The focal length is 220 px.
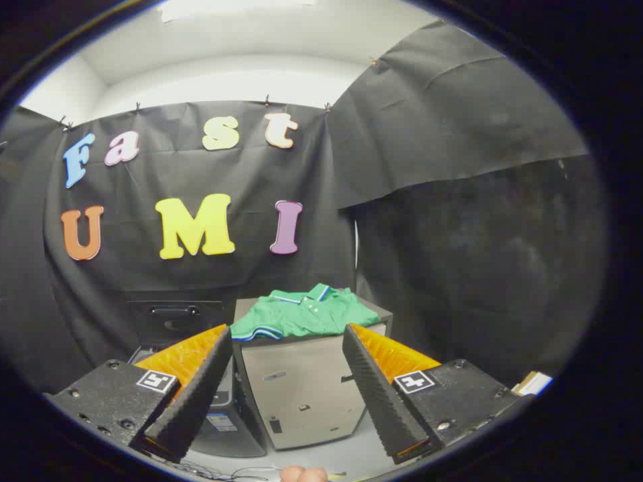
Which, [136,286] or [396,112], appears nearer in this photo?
[396,112]

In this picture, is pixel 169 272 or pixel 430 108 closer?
pixel 430 108

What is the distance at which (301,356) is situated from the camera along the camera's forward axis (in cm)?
31.5

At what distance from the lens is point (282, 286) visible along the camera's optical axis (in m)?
1.038

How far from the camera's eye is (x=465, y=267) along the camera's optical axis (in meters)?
0.526

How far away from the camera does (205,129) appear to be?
0.866 m

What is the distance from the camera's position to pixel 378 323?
0.385 m

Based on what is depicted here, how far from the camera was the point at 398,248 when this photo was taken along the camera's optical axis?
0.788m

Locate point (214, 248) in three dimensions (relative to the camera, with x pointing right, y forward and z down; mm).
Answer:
(-488, 906, 36)

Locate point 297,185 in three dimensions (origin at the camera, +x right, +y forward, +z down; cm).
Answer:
(-11.6, 106.5, -32.8)

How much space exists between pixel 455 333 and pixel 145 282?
1.310 metres

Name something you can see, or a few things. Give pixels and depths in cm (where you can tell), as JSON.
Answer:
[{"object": "green polo shirt", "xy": [303, 313]}, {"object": "dark washing machine", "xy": [222, 418]}, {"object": "grey box-shaped cabinet", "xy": [303, 395], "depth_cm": 30.0}, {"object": "black booth wall", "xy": [460, 268], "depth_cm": 54.2}]

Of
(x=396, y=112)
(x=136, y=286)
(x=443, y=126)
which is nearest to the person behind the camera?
(x=443, y=126)

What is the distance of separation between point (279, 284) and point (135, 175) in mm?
998

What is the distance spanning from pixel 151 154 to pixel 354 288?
4.357 ft

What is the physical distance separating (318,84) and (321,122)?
29.4 centimetres

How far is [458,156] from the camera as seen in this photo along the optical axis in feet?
1.345

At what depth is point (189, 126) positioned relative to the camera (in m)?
0.826
